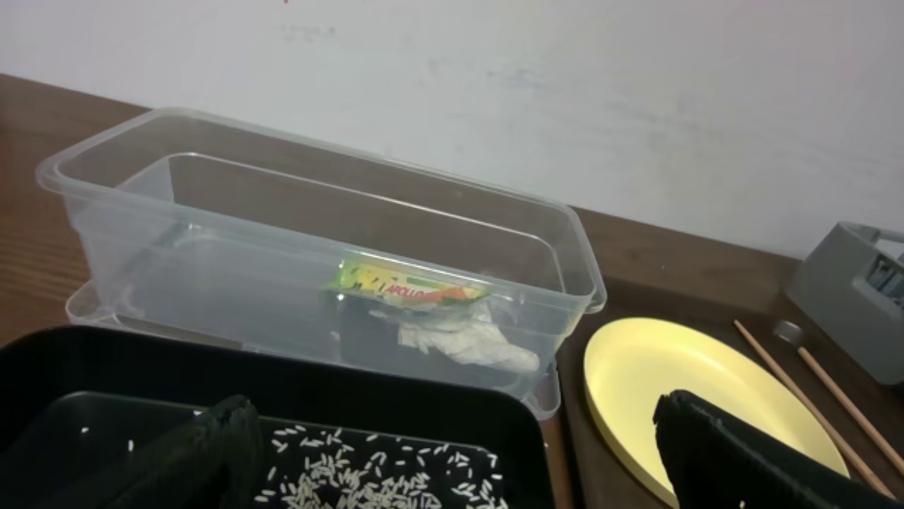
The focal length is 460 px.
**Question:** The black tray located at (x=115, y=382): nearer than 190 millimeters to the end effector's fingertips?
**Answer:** no

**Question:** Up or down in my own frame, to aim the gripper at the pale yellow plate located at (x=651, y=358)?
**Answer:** down

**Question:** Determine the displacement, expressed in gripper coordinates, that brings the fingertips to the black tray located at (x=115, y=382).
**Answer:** left 182 millimeters; down 96 millimeters; forward 117 millimeters

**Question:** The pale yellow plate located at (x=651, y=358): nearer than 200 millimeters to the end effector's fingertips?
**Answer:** no

